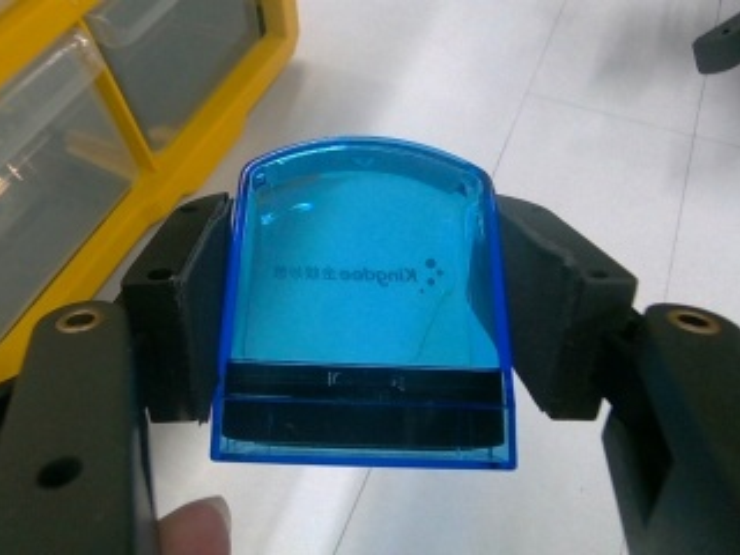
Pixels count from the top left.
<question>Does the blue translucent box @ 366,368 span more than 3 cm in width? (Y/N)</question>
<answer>Y</answer>
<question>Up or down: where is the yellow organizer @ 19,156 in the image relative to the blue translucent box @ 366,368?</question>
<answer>Up</answer>
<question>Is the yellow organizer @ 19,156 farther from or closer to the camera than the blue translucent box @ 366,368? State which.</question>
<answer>Farther</answer>
